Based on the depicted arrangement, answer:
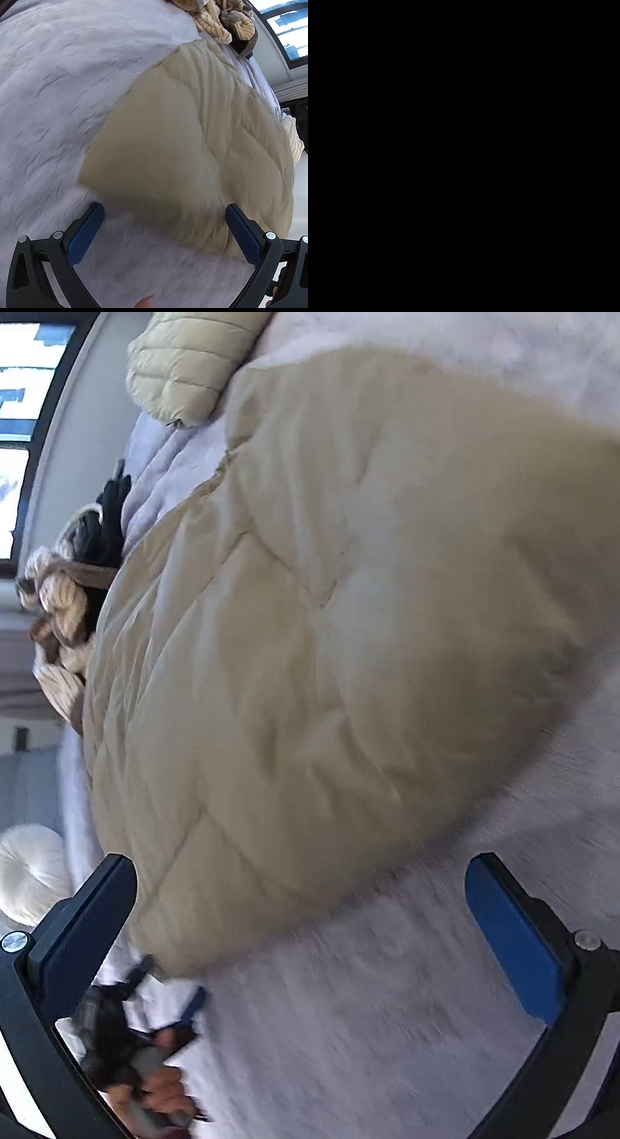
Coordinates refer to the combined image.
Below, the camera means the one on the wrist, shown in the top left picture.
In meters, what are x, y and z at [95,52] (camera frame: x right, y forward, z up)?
(-0.068, 0.130, 0.116)

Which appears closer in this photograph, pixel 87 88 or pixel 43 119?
pixel 43 119

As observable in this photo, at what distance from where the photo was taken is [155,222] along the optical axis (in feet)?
0.403

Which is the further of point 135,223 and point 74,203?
point 135,223

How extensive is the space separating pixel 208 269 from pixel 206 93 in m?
0.218

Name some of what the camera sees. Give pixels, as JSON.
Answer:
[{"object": "lilac bed cover", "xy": [32, 106]}, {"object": "large beige quilted garment", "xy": [193, 147]}]

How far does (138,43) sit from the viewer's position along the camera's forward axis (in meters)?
0.166

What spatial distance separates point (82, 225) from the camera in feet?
0.251

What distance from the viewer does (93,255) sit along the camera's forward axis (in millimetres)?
94

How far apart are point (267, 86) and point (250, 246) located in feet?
3.662

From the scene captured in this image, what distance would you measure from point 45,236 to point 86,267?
0.043m

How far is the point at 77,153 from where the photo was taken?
10.9cm

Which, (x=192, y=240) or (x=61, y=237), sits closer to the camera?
(x=61, y=237)

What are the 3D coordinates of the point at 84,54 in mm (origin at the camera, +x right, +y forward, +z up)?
(-78, 123, 110)

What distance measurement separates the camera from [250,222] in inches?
3.13

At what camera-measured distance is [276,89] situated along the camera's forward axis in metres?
1.094

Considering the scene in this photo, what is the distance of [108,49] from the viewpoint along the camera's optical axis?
5.49 inches

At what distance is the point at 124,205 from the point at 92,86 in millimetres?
114
